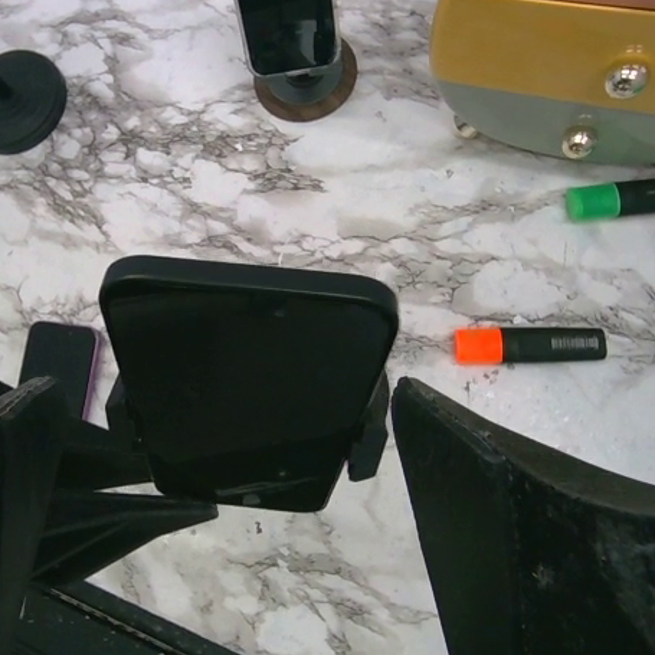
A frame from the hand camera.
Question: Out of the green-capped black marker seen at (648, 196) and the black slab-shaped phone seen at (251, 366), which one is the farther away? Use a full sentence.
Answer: Seen from the camera, of the green-capped black marker seen at (648, 196) and the black slab-shaped phone seen at (251, 366) the further one is the green-capped black marker.

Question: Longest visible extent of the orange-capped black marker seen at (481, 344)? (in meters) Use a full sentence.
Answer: The actual length of the orange-capped black marker seen at (481, 344) is close to 0.106 m.

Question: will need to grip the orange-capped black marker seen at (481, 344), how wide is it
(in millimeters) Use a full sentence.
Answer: To grasp the orange-capped black marker seen at (481, 344), the gripper must open about 26 mm.

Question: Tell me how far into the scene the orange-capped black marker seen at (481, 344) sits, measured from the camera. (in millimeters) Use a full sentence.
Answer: The range from the camera to the orange-capped black marker seen at (481, 344) is 423 mm.

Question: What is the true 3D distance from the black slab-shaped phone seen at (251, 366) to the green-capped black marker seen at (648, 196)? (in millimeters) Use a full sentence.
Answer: Going straight from the black slab-shaped phone seen at (251, 366) to the green-capped black marker seen at (648, 196) covers 415 mm.

